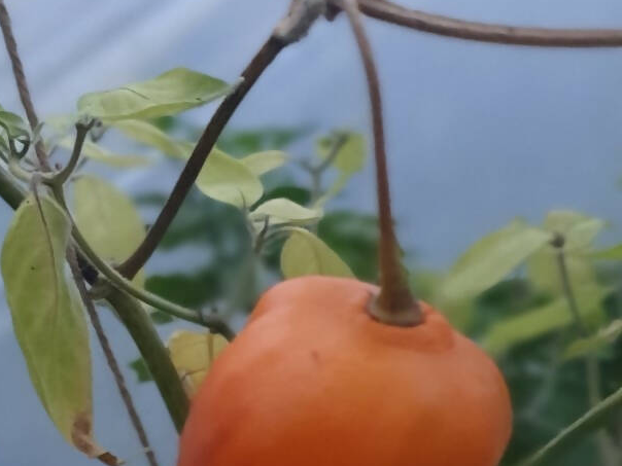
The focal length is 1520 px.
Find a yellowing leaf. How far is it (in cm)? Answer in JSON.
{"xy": [49, 320], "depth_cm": 21.4}
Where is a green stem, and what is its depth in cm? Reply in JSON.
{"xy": [152, 354], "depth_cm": 24.6}
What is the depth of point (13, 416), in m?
0.672
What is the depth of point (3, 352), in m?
0.667
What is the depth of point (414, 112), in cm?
61.7
